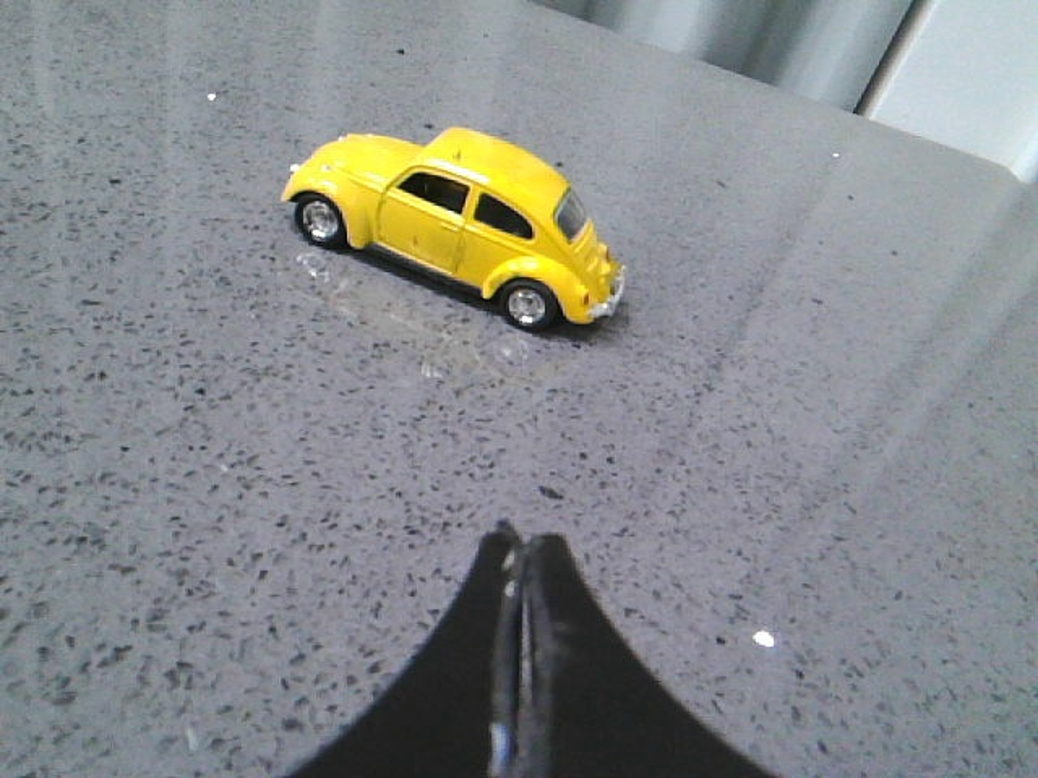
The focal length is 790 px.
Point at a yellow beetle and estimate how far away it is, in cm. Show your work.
Pixel: (466, 206)
Edges: (315, 153), (623, 279)
Span in the image = sqrt((623 - 315)**2 + (279 - 153)**2) = 333 px
True span ~ 10.6 cm
Depth = focal length * true span / span in the image = 790 * 10.6 / 333 = 25.1 cm
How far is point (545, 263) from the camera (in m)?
0.236
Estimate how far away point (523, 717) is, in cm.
9.6
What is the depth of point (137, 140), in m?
0.270
